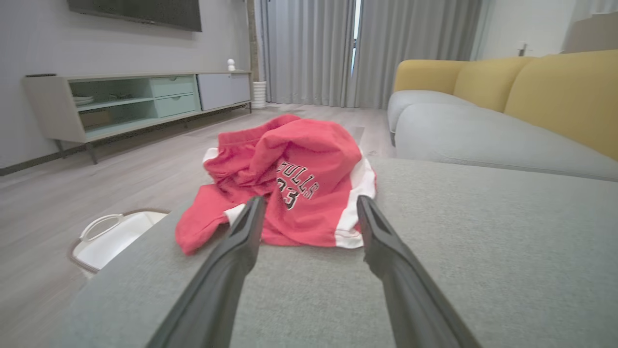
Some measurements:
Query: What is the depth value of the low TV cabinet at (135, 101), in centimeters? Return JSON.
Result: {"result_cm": 159.7}
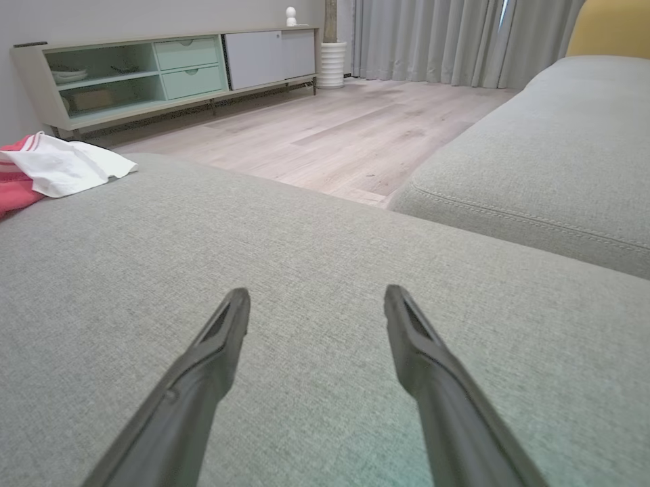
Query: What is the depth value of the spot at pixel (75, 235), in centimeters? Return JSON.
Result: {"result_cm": 26.5}
